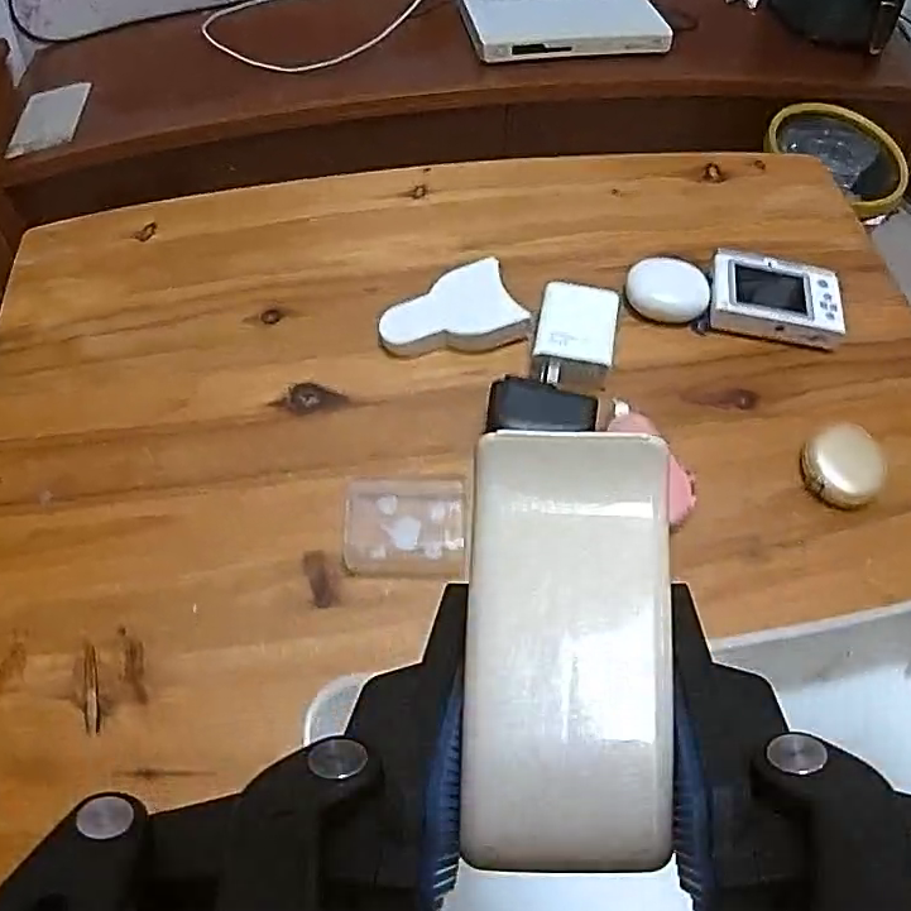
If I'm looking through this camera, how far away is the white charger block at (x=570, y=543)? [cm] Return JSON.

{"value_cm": 9.5}

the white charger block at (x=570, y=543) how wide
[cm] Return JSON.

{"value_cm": 2.5}

